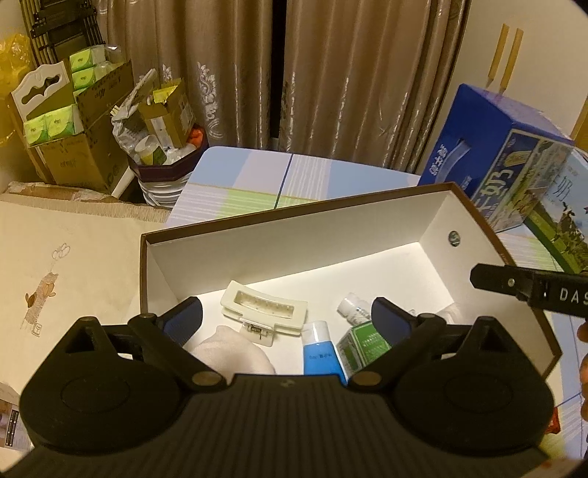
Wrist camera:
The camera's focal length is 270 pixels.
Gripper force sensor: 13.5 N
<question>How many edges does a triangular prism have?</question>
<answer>A triangular prism has nine edges.</answer>
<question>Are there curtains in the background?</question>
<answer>Yes, there are.</answer>
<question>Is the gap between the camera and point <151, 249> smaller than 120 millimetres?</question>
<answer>no</answer>
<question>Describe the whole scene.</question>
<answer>A black gripper is held over an open white-lined box containing several small household items. The box sits on a table with a pastel checked surface, and a blue printed package stands near its far right corner. Behind the table are brown curtains and cartons filled with assorted things.</answer>
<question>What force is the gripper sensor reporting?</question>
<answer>The gripper force sensor is reporting 13.5 N.</answer>
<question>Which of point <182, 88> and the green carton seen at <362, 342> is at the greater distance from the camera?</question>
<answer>point <182, 88></answer>
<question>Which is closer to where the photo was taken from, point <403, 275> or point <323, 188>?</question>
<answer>point <403, 275></answer>
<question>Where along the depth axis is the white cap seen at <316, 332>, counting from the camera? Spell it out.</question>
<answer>two hundred fifty-five millimetres</answer>
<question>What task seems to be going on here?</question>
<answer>The gripper seems to be picking up or sorting small items in an open box.</answer>
